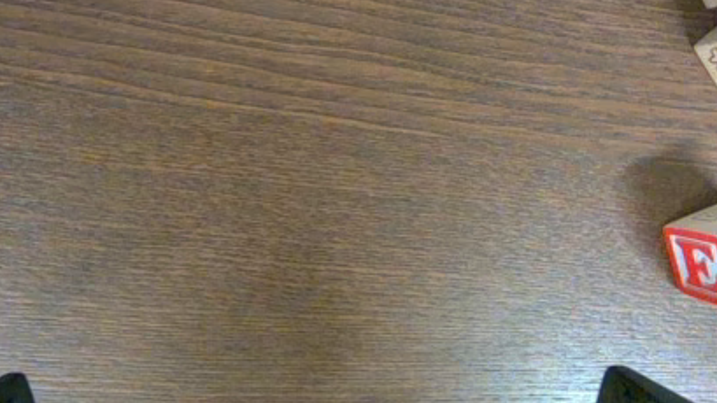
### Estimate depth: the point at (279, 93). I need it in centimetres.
It's about 20.1 cm away.

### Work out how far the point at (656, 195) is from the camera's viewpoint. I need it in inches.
Maybe 9.3 in.

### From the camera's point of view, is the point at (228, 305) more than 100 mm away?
yes

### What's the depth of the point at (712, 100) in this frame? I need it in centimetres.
I'd say 23.6 cm.

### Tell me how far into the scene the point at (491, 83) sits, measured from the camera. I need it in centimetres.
Roughly 21.7 cm from the viewpoint.

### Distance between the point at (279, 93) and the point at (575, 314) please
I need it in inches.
~5.7 in

